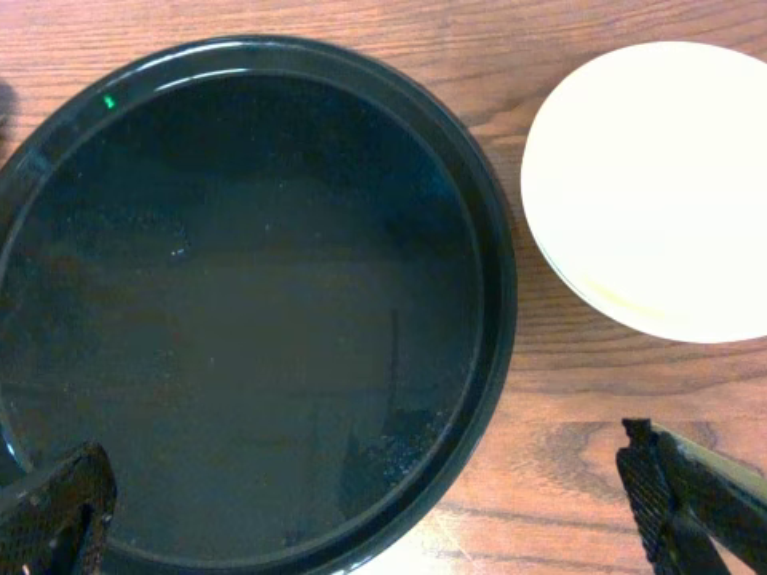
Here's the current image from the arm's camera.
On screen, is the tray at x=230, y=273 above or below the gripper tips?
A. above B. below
A
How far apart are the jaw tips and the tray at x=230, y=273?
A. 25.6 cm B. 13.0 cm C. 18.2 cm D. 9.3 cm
A
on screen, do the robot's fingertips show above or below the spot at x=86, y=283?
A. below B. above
A
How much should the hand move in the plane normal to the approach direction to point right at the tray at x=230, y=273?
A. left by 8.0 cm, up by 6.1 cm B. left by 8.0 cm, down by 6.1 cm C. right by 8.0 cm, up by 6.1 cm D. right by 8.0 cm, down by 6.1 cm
B
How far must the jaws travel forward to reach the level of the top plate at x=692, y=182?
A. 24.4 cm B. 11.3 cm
A
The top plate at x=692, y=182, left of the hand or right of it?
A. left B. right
B
